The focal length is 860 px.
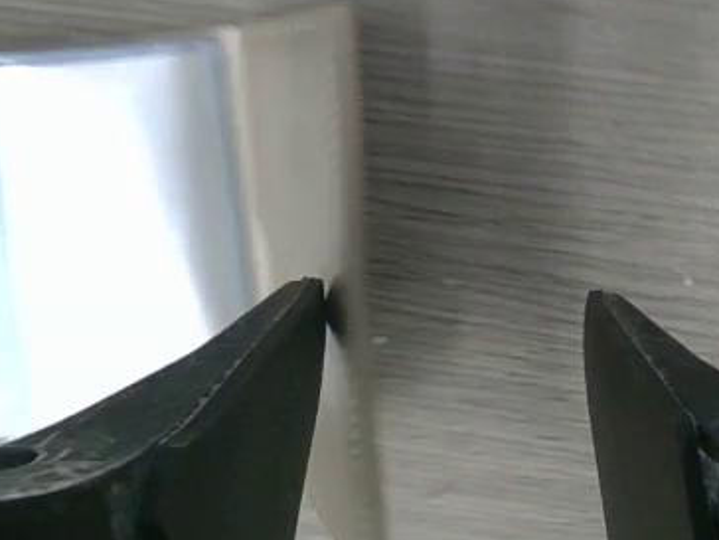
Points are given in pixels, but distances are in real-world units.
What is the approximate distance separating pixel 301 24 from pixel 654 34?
8.1cm

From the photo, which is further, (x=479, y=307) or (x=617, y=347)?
(x=479, y=307)

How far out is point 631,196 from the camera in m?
0.19

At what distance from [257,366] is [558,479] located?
13.0 centimetres

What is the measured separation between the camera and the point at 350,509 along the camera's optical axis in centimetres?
22.9

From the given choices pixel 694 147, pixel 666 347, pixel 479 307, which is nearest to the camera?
pixel 666 347

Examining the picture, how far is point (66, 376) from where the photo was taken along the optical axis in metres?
0.22

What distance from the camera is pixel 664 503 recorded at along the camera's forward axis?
3.46 inches

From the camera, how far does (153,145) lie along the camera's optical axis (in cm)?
20.4

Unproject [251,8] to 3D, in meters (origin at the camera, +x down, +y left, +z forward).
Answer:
(-0.061, 0.025, 0.201)

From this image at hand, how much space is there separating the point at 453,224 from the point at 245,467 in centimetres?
11.1

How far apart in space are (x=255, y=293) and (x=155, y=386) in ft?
0.37

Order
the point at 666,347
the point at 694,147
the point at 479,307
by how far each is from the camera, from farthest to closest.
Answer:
1. the point at 479,307
2. the point at 694,147
3. the point at 666,347

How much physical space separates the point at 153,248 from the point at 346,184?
0.159 feet

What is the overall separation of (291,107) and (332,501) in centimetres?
10.2

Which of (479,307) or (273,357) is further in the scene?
(479,307)

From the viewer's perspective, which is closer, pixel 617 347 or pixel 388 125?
pixel 617 347

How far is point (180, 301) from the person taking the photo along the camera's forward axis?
0.21m

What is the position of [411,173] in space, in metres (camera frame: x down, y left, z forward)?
(-0.023, -0.013, 0.203)

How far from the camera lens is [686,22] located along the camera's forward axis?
0.592ft

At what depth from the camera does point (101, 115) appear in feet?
0.67

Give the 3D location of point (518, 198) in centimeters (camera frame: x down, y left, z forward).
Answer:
(-1.7, -3.8, 19.9)

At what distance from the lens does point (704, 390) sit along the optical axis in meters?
0.09
